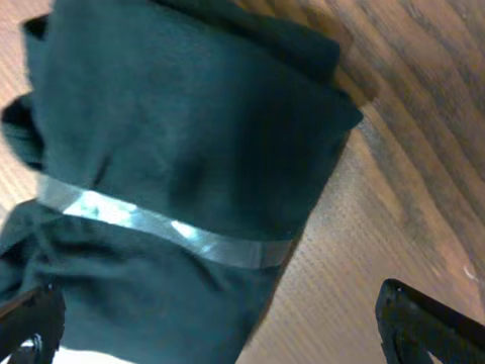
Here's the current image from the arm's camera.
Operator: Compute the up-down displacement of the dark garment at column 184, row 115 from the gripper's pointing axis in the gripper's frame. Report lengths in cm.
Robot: up: 4.1 cm
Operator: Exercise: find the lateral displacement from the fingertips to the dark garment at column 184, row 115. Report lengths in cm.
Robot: left: 1.0 cm
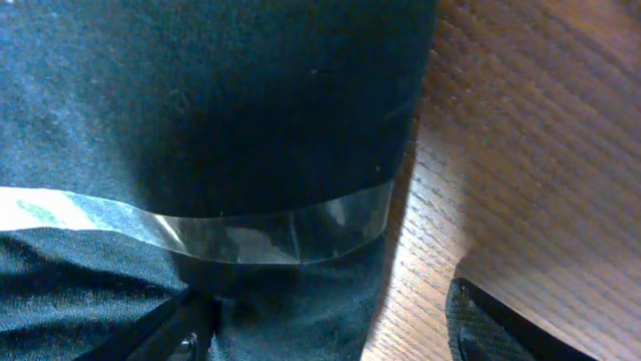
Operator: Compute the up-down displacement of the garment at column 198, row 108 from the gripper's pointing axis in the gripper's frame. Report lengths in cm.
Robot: up: 5.5 cm
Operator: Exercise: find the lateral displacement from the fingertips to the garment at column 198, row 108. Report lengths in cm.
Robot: left: 2.6 cm
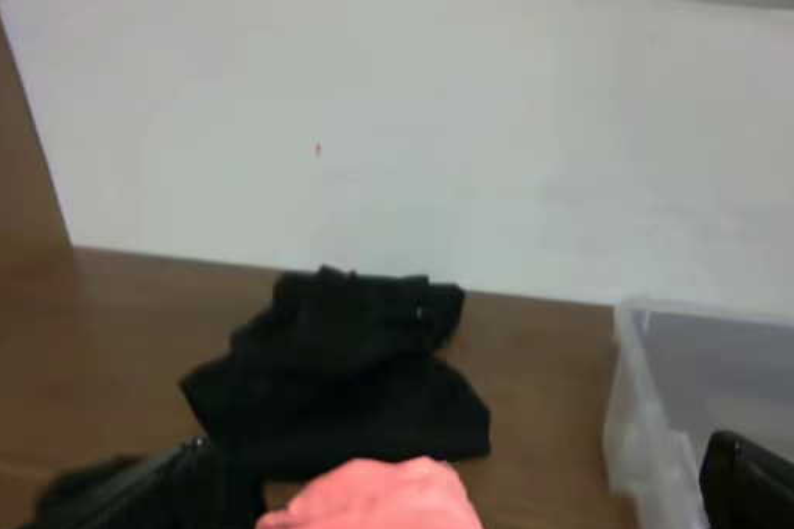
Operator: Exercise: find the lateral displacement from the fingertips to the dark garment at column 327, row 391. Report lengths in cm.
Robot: left: 10.0 cm
